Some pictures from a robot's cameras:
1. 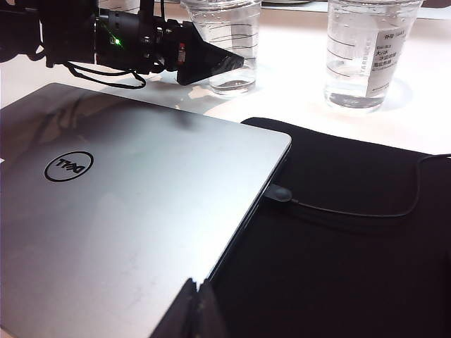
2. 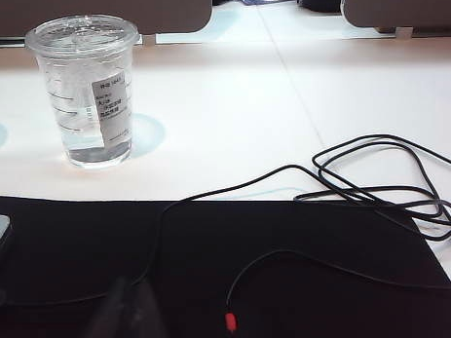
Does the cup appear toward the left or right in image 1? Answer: right
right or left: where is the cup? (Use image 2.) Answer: left
